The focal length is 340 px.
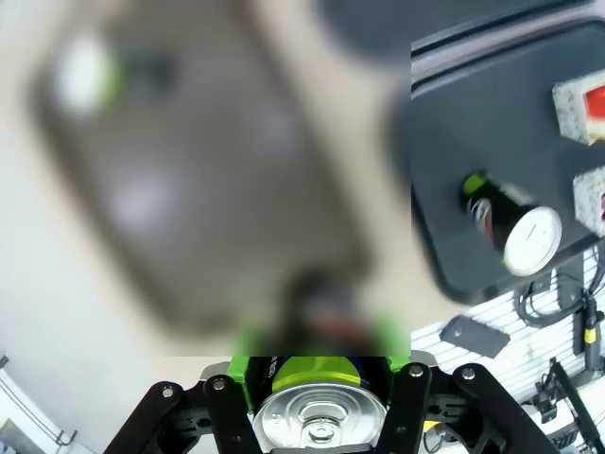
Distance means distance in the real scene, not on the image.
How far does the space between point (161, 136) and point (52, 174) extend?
0.591 feet

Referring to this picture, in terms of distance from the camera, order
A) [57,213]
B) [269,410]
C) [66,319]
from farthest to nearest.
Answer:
1. [66,319]
2. [57,213]
3. [269,410]

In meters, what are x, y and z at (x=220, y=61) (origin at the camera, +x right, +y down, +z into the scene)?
(-0.083, -0.171, 0.282)

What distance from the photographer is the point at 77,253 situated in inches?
15.66

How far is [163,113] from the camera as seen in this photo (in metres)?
0.307

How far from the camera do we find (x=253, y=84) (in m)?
0.292

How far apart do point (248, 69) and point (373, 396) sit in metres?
0.290

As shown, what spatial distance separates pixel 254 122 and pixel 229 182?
0.220 feet

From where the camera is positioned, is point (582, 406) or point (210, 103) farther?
point (582, 406)

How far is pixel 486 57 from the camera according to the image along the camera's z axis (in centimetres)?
26.2

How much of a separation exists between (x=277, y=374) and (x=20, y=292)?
61.4 centimetres

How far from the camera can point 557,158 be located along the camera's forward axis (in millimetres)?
299

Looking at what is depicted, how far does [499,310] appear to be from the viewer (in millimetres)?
575

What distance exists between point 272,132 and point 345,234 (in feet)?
0.420

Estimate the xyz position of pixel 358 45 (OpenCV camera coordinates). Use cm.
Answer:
(4.5, -17.8, 26.9)

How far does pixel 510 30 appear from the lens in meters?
0.245

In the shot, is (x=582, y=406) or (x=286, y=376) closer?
(x=286, y=376)

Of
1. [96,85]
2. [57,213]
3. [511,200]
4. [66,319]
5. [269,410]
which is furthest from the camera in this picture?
[66,319]

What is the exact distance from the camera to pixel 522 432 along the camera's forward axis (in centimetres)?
6.9

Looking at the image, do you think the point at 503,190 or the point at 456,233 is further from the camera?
the point at 456,233

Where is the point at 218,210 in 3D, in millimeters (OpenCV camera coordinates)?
(-96, -36, 354)

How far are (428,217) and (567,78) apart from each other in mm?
226

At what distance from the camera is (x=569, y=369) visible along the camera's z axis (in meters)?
0.665
